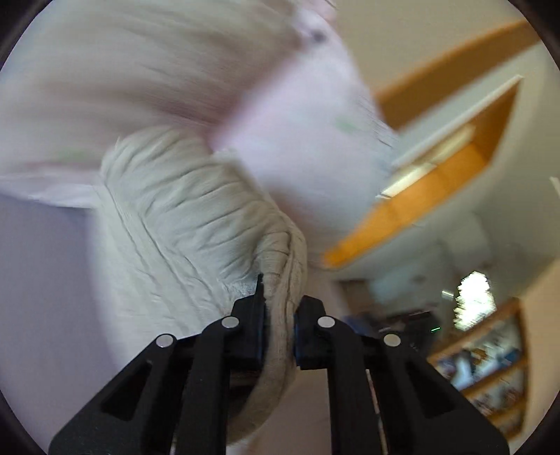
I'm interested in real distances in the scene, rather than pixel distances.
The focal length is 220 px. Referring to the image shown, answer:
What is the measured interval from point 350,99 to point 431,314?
1.169 ft

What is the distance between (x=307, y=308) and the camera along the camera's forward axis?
3.58 inches

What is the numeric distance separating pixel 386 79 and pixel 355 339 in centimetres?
49.4

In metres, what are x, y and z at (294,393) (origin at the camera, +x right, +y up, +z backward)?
(0.026, -0.267, -0.273)

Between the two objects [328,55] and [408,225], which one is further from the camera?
[408,225]

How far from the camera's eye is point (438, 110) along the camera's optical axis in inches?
16.83

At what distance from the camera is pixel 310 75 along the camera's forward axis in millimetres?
226

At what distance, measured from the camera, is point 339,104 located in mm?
248

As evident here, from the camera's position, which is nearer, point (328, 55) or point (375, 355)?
point (375, 355)

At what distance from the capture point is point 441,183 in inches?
48.76

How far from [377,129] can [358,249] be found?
4.947 feet

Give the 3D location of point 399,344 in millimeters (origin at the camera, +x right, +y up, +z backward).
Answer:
(44, -42, -60)

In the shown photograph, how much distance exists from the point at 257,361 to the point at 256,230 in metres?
0.077

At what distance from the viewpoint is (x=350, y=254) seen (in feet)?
5.640

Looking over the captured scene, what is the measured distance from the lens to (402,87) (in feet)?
1.157

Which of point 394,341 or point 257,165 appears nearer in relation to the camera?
point 394,341

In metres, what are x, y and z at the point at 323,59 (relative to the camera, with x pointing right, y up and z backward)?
(0.060, 0.224, -0.215)

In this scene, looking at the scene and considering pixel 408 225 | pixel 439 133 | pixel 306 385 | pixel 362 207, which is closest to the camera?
pixel 306 385

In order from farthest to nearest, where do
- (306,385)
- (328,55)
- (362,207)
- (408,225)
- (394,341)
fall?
(408,225) > (362,207) > (306,385) > (328,55) > (394,341)

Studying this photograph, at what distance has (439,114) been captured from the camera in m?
0.444

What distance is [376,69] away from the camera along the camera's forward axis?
31.4 cm

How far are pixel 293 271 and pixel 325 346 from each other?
47mm

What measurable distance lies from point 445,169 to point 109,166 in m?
1.810
